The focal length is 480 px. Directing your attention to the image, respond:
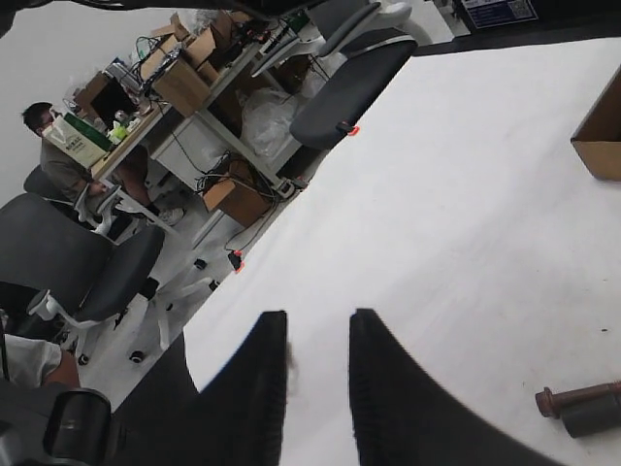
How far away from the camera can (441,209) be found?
0.509m

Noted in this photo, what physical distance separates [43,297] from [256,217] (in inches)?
39.65

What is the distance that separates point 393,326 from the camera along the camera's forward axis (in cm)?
44.9

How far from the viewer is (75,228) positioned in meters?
2.327

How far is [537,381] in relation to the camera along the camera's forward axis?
0.326 metres

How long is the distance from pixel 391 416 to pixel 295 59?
8.263ft

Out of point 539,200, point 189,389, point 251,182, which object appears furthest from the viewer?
point 251,182

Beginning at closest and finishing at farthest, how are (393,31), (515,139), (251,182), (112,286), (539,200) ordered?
(539,200) < (515,139) < (393,31) < (112,286) < (251,182)

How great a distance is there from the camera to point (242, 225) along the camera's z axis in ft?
8.167

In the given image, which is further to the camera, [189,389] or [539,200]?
[189,389]

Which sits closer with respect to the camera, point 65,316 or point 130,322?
point 65,316

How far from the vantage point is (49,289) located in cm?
212.6

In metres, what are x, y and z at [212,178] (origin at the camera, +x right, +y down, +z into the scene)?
(-0.533, -0.179, 2.429)

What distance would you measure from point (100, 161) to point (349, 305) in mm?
2451

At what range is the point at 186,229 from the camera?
2.942 metres

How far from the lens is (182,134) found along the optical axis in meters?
2.523

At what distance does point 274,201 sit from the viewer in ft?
7.893

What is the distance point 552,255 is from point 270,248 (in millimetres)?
413

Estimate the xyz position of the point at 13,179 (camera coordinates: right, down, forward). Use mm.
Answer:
(-2051, -230, 3234)

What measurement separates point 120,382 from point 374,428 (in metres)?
2.356

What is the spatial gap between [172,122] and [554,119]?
2.350 metres

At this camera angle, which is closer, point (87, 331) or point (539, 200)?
point (539, 200)

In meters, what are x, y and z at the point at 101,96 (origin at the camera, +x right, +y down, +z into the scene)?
(-1.300, -0.702, 2.884)
